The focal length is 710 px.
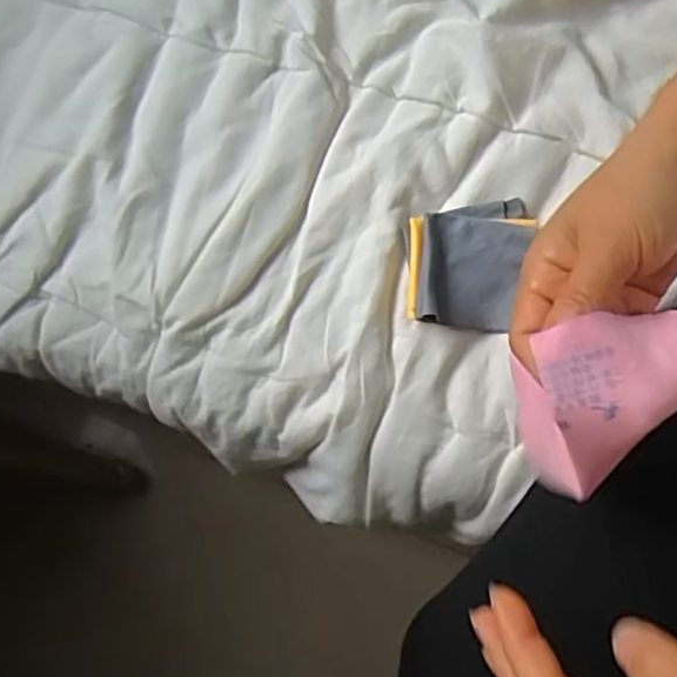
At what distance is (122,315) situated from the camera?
1.756 feet

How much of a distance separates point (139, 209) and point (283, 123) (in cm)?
11.9

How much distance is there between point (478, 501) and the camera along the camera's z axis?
0.497 metres

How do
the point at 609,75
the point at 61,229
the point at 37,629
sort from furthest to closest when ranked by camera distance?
the point at 37,629, the point at 61,229, the point at 609,75

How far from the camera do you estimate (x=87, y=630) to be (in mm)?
818

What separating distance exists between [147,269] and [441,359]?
8.59 inches

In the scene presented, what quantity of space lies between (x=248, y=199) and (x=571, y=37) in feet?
0.890

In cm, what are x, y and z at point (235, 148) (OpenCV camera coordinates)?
(-7.2, -14.1, 52.9)

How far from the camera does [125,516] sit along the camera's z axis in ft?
2.880

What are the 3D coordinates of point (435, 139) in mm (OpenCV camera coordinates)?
(73, -149, 510)

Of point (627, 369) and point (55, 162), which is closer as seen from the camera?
point (627, 369)

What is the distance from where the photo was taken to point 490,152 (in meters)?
0.501

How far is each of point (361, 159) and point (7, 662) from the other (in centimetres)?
60.8

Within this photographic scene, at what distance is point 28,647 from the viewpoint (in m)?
0.801

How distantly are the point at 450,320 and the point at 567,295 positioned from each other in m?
0.215

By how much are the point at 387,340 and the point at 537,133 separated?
18.7 centimetres

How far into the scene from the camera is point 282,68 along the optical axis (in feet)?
1.793

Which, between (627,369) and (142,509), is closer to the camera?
(627,369)

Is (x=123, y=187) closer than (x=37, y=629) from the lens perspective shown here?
Yes

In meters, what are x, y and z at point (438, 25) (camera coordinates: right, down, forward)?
(0.077, -0.242, 0.519)

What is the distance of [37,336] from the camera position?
565 mm

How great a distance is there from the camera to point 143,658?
0.815 meters

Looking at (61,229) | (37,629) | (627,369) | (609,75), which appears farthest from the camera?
(37,629)
